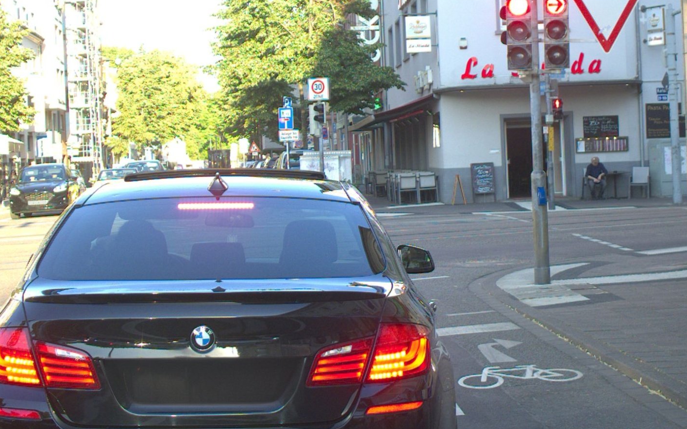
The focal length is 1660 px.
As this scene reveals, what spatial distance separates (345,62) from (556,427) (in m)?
40.5

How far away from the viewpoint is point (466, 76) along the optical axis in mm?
46752

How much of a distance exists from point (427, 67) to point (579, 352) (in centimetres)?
4313

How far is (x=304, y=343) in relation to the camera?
18.7ft

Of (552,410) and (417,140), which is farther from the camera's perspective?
(417,140)

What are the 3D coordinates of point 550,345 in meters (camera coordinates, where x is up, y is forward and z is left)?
(-1.00, 12.81, -1.58)

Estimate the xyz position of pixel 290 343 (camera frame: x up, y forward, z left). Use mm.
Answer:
(-434, 5640, 179)

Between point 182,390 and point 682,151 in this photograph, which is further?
point 682,151

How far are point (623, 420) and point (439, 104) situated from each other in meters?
43.0

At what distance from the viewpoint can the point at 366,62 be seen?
164 feet

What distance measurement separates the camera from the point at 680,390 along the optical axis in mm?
9806

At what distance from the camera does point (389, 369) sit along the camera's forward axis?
5679 mm

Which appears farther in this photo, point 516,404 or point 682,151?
point 682,151

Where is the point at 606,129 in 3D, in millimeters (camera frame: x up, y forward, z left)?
(2369, 46913, -7380)

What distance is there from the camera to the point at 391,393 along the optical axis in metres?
5.65

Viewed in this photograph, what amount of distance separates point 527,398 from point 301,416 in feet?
16.1

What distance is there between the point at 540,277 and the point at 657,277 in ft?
5.39

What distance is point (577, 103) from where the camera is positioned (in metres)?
46.8

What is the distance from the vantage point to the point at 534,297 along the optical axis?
16.5 m

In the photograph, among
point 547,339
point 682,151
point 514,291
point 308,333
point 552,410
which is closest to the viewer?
point 308,333

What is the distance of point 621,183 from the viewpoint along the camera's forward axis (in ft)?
153

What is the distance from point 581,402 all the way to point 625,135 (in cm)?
3752

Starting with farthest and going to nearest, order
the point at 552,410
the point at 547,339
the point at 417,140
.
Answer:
1. the point at 417,140
2. the point at 547,339
3. the point at 552,410
